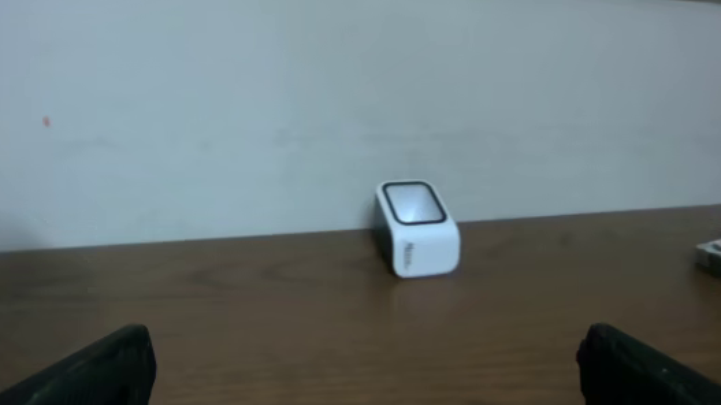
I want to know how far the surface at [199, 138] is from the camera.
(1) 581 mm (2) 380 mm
1
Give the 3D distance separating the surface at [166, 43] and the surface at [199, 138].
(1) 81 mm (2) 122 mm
2
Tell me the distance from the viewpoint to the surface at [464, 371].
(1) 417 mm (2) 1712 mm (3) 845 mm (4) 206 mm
1
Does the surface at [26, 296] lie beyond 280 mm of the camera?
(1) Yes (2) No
1
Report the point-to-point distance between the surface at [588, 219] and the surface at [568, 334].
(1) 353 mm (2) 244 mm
1
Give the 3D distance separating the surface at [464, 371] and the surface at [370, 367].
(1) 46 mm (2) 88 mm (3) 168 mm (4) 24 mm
2
